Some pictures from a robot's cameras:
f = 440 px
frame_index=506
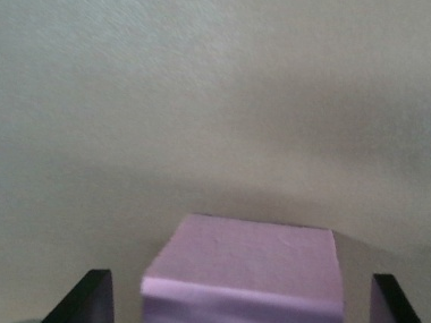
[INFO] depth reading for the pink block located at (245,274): 15 centimetres
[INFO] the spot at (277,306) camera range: 13 centimetres
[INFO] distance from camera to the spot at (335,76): 17 centimetres
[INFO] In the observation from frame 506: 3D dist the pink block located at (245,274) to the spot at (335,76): 9 centimetres
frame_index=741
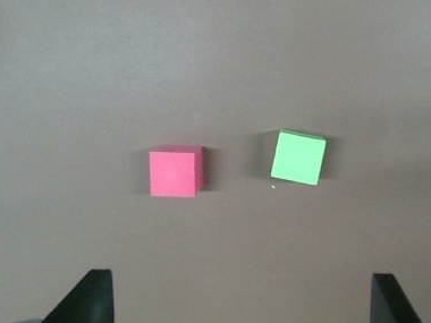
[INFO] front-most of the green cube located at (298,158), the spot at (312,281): The green cube located at (298,158)
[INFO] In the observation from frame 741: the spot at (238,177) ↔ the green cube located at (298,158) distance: 11 centimetres
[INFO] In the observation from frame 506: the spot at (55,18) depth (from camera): 19 centimetres
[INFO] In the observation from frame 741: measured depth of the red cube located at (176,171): 58 centimetres
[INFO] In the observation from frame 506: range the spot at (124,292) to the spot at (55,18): 12 centimetres
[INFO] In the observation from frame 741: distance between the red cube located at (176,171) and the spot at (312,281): 26 centimetres
